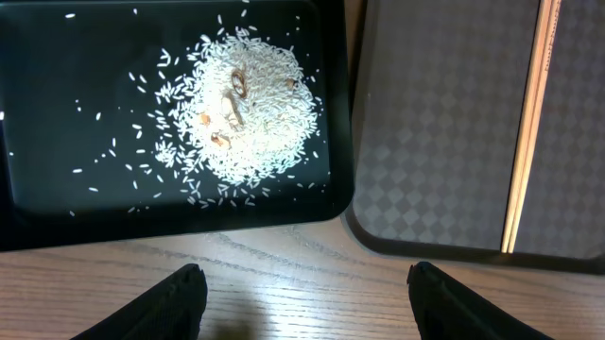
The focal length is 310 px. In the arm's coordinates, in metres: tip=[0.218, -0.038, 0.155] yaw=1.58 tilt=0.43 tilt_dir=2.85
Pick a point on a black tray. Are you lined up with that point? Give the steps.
Black tray: pixel (70, 57)
Spot straight below the gripper: (277, 202)
Error right in the picture ≈ -0.161 m
Error up in the picture ≈ 0.115 m
Picture right, in the arm's axes = (cos(yaw), sin(yaw)) = (cos(1.58), sin(1.58)) = (-0.009, 1.000)
Picture up, in the arm's axes = (-sin(yaw), cos(yaw)) = (-1.000, -0.009)
Move = error right · picture right + error up · picture up = -0.161 · (-0.009, 1.000) + 0.115 · (-1.000, -0.009) = (-0.114, -0.162) m
Goal = tip + move = (0.218, -0.038) + (-0.114, -0.162) = (0.104, -0.200) m
Distance to move = √((-0.114)² + (-0.162)²) = 0.198 m
Lined up (within 0.02 m)? 0.198 ≥ 0.02, so no
